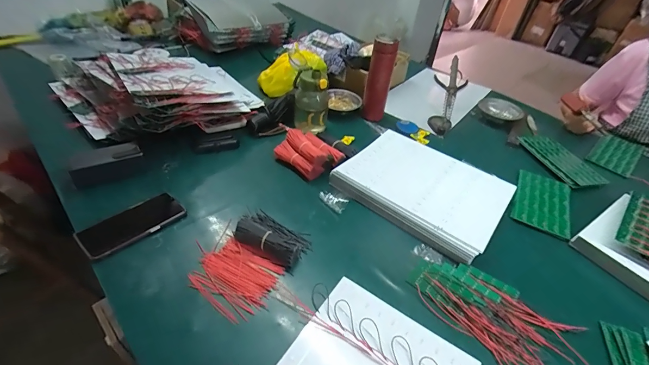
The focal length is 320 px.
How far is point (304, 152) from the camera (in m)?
0.73
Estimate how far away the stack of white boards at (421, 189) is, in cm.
70.5
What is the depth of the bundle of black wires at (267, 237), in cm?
58.3
